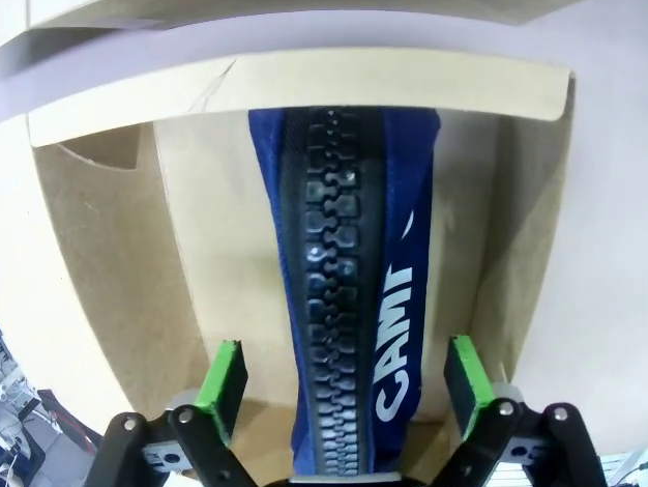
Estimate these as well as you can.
### So how far away from us is the spot at pixel (65, 477) in this picture?
1: 4.18 m
2: 2.32 m
3: 1.28 m
2

### Give me the depth of the spot at pixel (206, 204).
1: 0.10 m
2: 0.42 m
3: 0.05 m
4: 0.20 m
4

### Which of the spot at pixel (559, 78) and the spot at pixel (319, 160) is the camera farther from?
1: the spot at pixel (559, 78)
2: the spot at pixel (319, 160)
2

### What's the range from the camera to the spot at pixel (587, 56)?
1: 0.13 m
2: 0.25 m
1

### I'm wondering how far the spot at pixel (65, 477) is from the spot at pixel (587, 56).
1: 1.44 m
2: 3.97 m
3: 2.02 m
4: 2.83 m
2

### Please report the distance between the lens and the spot at pixel (291, 378).
1: 0.05 m
2: 0.09 m
3: 0.25 m
4: 0.15 m
3

### Report the depth value at the spot at pixel (605, 49).
1: 0.19 m
2: 0.08 m
3: 0.06 m
4: 0.12 m
4

